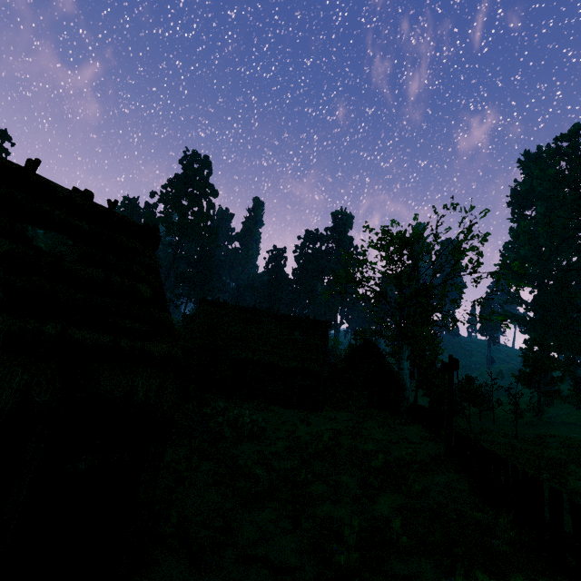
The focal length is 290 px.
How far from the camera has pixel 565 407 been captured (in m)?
59.1

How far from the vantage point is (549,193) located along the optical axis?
6756 cm

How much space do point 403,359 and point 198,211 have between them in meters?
71.5

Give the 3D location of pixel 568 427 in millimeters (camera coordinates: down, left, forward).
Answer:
(16270, -33134, 34594)

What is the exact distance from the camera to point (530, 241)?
66312mm

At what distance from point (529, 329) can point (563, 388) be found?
69.3ft

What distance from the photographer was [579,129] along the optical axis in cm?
6462

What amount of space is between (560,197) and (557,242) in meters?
12.2

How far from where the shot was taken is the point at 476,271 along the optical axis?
21.9m

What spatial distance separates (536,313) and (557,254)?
50.0 feet

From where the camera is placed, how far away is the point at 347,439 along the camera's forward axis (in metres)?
13.5

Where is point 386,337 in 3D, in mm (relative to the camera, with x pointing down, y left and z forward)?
(6825, -13981, 42406)

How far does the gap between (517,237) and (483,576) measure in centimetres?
9051

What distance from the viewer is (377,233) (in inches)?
901

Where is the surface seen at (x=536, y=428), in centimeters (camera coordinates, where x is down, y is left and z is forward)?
(1727, -3094, 3647)

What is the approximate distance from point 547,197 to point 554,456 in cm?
7154

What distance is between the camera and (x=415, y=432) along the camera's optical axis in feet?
51.4

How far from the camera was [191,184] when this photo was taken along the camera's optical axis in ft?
261
